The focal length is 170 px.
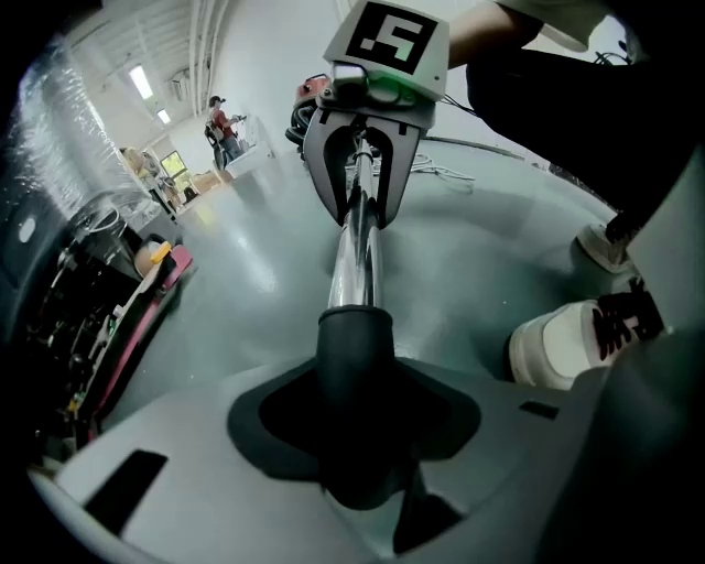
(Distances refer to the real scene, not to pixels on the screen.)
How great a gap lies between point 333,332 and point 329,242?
235 millimetres

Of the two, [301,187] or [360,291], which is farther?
[301,187]

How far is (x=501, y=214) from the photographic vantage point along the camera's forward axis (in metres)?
0.266

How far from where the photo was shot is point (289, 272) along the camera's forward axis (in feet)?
0.888

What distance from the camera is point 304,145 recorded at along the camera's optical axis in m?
0.128

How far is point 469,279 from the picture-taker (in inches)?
7.78

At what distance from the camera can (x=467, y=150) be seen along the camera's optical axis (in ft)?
1.893

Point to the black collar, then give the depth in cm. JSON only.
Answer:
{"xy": [356, 342], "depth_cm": 7.9}

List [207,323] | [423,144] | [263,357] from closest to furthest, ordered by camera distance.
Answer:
[263,357] < [207,323] < [423,144]

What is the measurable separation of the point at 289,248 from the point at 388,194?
9.17 inches

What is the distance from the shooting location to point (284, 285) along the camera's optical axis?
0.254 metres

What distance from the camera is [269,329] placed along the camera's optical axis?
0.209m

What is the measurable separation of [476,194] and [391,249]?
29.6 centimetres

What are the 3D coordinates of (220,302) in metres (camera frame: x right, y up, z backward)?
(-0.244, -0.044, -0.262)

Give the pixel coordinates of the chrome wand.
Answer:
(354,264)

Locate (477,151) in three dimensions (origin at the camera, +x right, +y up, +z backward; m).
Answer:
(0.600, 0.611, -0.561)

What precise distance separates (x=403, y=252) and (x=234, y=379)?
29.5 cm

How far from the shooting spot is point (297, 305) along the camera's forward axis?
225 millimetres

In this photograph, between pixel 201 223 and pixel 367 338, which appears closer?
pixel 367 338
